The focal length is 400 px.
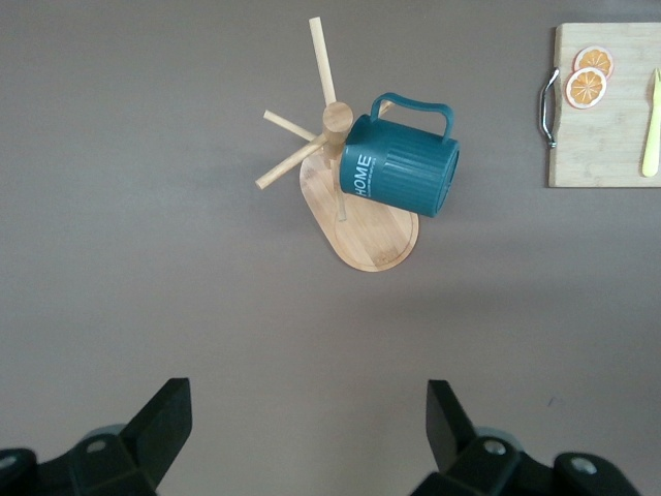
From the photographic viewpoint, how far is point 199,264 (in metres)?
0.618

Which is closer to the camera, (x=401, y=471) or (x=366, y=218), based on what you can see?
(x=366, y=218)

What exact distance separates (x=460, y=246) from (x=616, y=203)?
25.9 cm

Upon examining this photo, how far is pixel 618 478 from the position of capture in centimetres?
9.5

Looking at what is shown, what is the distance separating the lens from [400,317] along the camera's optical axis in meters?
0.636

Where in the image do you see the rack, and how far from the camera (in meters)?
(367, 221), 0.608 meters

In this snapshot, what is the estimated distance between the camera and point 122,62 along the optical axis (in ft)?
1.917

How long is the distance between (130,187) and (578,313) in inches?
28.88

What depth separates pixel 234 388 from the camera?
0.641 m

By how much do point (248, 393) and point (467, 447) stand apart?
58.3 cm

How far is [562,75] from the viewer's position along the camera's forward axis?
0.591m

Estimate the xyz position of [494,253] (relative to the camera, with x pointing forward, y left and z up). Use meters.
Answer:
(0.631, -0.253, -0.002)

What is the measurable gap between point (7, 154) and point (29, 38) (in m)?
0.170

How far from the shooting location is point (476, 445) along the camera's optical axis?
11.2 centimetres

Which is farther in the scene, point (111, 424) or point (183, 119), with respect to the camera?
point (111, 424)

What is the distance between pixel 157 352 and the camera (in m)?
0.630

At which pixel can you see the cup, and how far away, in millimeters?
[400, 172], 363 millimeters

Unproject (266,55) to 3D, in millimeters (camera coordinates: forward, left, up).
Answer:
(590, 99, 292)
